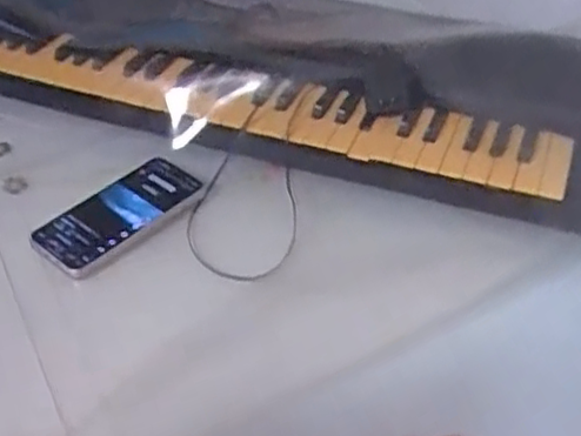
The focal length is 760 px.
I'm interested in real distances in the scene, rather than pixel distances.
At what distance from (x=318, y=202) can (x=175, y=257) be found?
147 mm

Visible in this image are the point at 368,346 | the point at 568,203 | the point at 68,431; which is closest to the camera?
the point at 68,431

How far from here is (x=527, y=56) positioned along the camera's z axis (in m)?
0.811

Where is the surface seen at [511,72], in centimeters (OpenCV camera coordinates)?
(23.7, -15.7, 81.9)

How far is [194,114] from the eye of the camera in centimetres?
78.5

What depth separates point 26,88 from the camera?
2.814ft

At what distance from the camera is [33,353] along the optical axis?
606 mm

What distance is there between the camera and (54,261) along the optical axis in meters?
0.689

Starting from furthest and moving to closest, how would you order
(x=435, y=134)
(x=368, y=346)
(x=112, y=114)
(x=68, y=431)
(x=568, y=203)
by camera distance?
(x=112, y=114) > (x=435, y=134) > (x=568, y=203) > (x=368, y=346) > (x=68, y=431)

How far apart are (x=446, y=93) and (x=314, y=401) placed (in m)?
0.385

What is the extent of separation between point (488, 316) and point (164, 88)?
45.4 centimetres

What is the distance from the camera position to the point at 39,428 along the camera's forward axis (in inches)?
21.09

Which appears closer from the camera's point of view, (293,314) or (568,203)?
(293,314)

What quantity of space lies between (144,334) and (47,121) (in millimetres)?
360

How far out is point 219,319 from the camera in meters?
0.635

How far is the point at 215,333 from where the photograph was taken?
0.621 m

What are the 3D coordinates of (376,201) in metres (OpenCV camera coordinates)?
(0.082, -0.016, 0.726)

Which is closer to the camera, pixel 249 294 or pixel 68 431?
pixel 68 431

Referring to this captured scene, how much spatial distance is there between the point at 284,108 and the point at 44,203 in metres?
0.268

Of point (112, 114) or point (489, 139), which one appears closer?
point (489, 139)

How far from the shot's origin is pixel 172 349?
2.007 ft

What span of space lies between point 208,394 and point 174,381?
0.103 feet

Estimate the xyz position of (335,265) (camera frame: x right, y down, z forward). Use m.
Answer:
(0.039, 0.040, 0.655)
